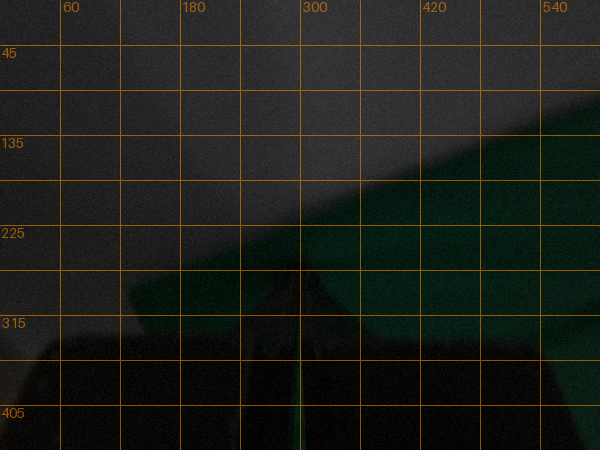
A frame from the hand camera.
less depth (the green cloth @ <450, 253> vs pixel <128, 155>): pixel <128, 155>
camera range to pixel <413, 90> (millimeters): 130
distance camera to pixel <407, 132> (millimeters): 135
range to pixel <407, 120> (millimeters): 134
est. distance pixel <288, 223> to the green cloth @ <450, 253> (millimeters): 72
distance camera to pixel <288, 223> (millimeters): 144
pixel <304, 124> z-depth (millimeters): 131
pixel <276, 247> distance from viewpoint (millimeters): 145
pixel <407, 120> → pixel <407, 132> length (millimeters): 4
